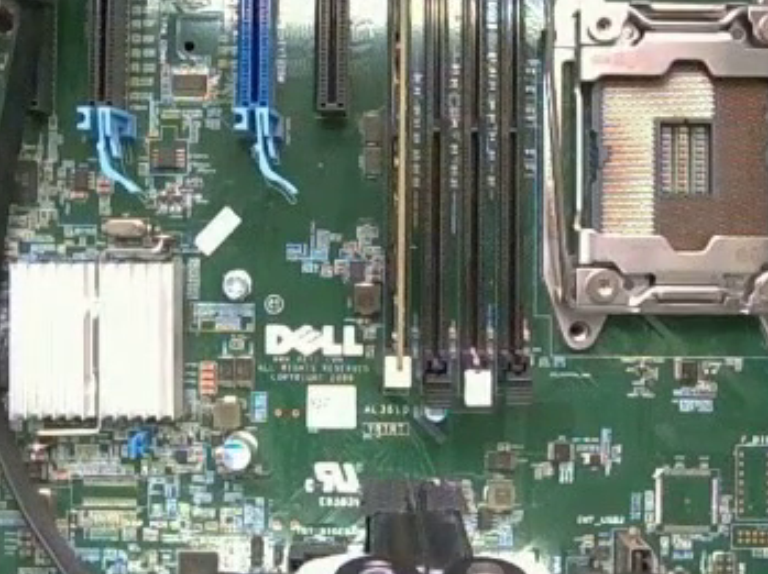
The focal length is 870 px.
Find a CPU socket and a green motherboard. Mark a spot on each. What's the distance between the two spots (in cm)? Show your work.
CPU socket: at (685, 106), depth ~ 23.4 cm
Green motherboard: at (694, 447), depth ~ 23.4 cm
Offset across the image ~ 9.2 cm
Depth offset = 23.4 - 23.4 = 0.0 cm
Total distance = sqrt(offset across the image**2 + depth offset**2) = sqrt(9.2**2 + 0.0**2) = 9.2 cm
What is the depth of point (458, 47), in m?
0.236
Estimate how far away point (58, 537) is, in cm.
23.1
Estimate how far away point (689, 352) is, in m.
0.235
